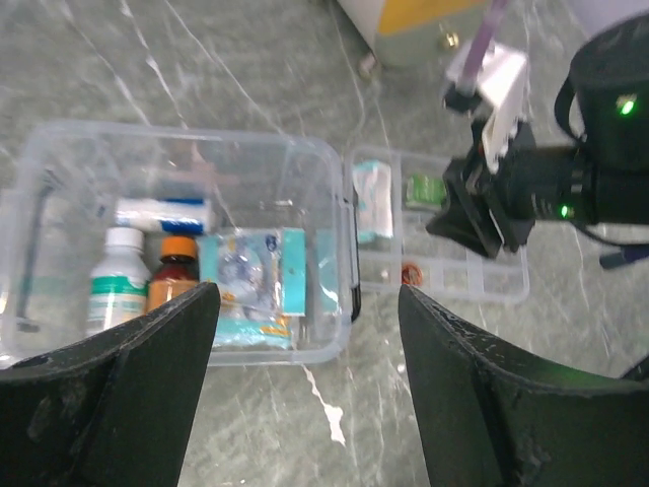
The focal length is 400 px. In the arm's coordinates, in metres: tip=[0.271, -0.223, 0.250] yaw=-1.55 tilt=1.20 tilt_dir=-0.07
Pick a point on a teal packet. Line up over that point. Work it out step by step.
Teal packet: pixel (258, 266)
Spot straight below the gripper: (274, 341)
Gap right in the image: about -0.018 m
Gap up in the image: about 0.064 m
Image right, in the arm's axes = (cos(yaw), sin(yaw)) = (cos(-1.55), sin(-1.55)) = (0.021, -1.000)
Image up, in the arm's axes = (-sin(yaw), cos(yaw)) = (1.000, 0.021)
Move = gap right * image right + gap up * image up = -0.018 * (0.021, -1.000) + 0.064 * (1.000, 0.021) = (0.064, 0.019) m
Target = tip + move = (0.271, -0.223) + (0.064, 0.019) = (0.335, -0.204) m
Length of the move = sqrt(0.064^2 + 0.019^2) = 0.067 m
Lined up before moving (within 0.02 m)? 0.067 >= 0.02, so no
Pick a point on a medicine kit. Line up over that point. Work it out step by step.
Medicine kit: pixel (271, 207)
Spot straight below the gripper: (274, 341)
Gap right in the image: about -0.006 m
Gap up in the image: about 0.136 m
Image right, in the arm's axes = (cos(yaw), sin(yaw)) = (cos(-1.55), sin(-1.55)) = (0.021, -1.000)
Image up, in the arm's axes = (-sin(yaw), cos(yaw)) = (1.000, 0.021)
Move = gap right * image right + gap up * image up = -0.006 * (0.021, -1.000) + 0.136 * (1.000, 0.021) = (0.136, 0.009) m
Target = tip + move = (0.271, -0.223) + (0.136, 0.009) = (0.407, -0.214) m
Length of the move = sqrt(0.136^2 + 0.009^2) = 0.136 m
Lined up before moving (within 0.02 m)? 0.136 >= 0.02, so no
